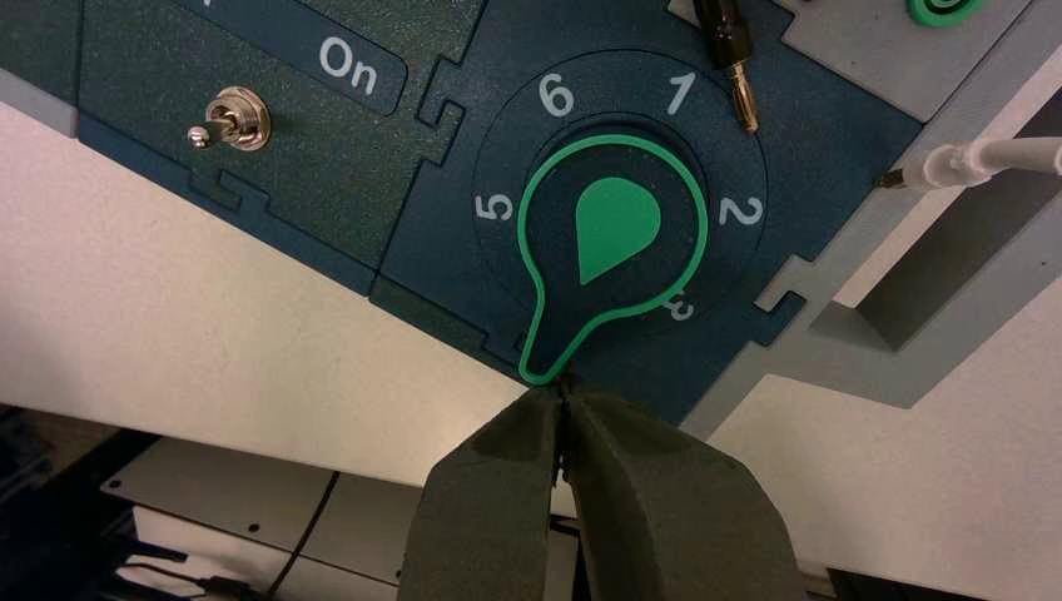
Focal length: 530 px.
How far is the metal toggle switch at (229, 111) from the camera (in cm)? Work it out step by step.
Physical span ~ 1.5 cm
Edges: (228, 143), (231, 87)
Span in pixels = sqrt((231 - 228)**2 + (143 - 87)**2) = 56 px
Depth = focal length * physical span / span in pixels = 530 * 1.5 / 56 = 14.2 cm
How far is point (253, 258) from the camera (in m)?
0.269
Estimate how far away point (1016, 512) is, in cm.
24.7
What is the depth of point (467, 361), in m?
0.270
